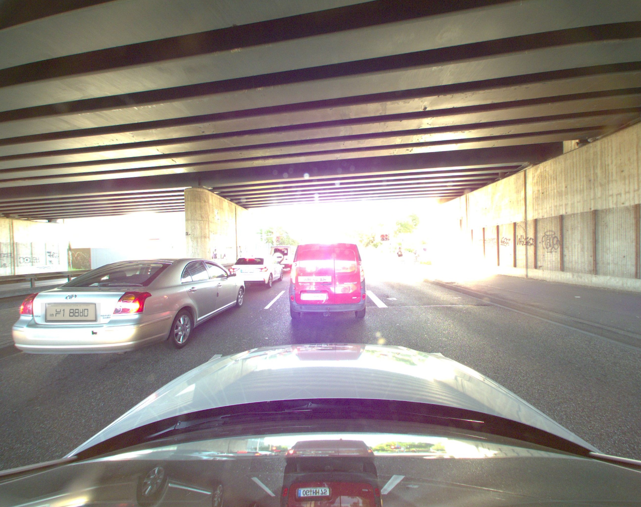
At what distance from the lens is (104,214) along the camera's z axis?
21191 millimetres

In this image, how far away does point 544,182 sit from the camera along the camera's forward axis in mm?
9331

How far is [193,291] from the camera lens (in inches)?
168

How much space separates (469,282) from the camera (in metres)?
9.87

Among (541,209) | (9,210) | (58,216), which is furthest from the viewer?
(58,216)

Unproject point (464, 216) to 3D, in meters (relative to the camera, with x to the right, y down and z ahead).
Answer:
(8.62, -2.19, 14.84)

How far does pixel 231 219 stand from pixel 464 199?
587 inches

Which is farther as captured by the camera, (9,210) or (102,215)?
(102,215)

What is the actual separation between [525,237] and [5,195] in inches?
1168

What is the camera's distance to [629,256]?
6.77m

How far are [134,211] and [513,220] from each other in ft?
89.0

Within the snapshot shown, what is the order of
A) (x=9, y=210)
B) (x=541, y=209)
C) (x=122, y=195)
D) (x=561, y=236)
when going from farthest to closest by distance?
1. (x=9, y=210)
2. (x=122, y=195)
3. (x=541, y=209)
4. (x=561, y=236)

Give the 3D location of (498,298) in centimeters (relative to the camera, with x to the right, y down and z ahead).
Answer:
(497, 131, 687)

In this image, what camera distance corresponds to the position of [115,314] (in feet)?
9.96

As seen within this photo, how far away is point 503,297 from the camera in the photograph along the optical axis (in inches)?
271

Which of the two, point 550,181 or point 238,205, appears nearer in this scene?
point 550,181

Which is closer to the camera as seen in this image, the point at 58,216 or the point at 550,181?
the point at 550,181

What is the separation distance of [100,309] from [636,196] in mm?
12071

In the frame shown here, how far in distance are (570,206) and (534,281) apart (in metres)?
2.85

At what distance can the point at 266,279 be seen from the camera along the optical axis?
993 centimetres

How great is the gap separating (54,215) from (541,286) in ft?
110

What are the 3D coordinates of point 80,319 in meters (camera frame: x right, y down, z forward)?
(-3.08, 0.83, 3.02)

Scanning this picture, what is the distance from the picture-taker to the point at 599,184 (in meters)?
7.43
